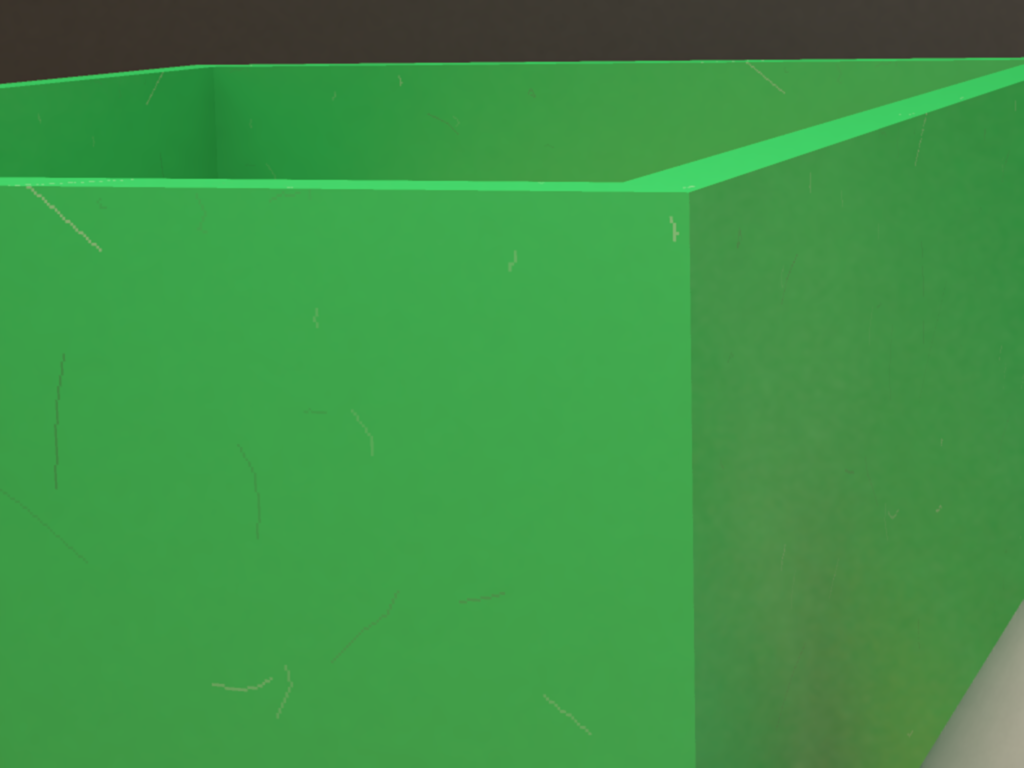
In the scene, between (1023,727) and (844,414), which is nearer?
(1023,727)

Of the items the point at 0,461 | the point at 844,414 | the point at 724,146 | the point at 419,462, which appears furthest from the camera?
the point at 724,146

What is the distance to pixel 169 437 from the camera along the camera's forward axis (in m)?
0.324

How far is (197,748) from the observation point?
13.00 inches

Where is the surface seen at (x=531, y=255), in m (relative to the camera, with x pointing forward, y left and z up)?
(0.303, -0.002, 0.016)

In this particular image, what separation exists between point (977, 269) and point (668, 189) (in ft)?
0.666

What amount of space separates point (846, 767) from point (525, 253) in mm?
126

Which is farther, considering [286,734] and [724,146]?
[724,146]

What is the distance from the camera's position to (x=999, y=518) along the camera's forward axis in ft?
1.725

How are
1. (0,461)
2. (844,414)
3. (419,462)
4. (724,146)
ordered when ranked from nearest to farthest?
(419,462)
(0,461)
(844,414)
(724,146)

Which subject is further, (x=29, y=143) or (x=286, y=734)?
(x=29, y=143)

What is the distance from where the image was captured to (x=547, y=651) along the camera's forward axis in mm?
311

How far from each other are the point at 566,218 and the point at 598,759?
0.222ft

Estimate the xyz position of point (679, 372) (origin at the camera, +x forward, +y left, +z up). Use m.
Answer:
(0.299, -0.020, 0.001)

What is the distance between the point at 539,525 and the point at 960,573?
7.64 inches

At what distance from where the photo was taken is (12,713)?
33.9 centimetres

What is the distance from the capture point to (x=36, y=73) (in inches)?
41.32

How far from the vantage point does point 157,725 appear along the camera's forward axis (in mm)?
332

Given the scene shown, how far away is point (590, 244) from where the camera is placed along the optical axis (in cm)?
30.0

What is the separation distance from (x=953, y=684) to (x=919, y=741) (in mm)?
34

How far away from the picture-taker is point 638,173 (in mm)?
681

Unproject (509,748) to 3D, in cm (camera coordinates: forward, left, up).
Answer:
(31.5, 0.0, -4.6)

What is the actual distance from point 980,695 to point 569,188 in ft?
0.332
